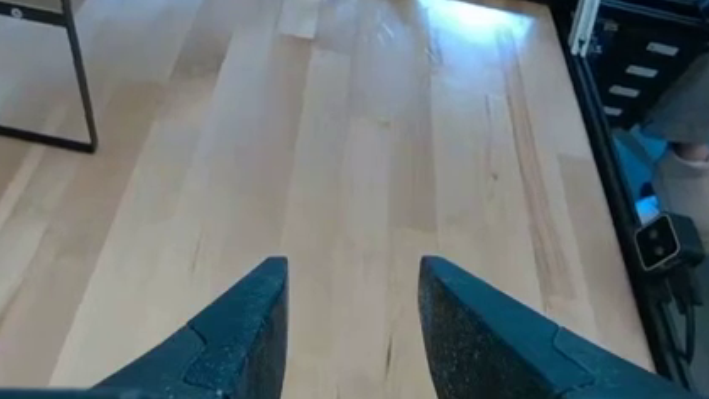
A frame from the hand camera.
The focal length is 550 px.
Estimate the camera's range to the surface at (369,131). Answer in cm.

It's about 57.8 cm away.

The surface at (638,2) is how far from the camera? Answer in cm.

Looks like 83.8 cm.

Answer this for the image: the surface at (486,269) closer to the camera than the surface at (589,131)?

Yep

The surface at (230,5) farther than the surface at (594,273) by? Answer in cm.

11.3 cm more distance.

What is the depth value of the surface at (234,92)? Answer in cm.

Looks like 56.6 cm.

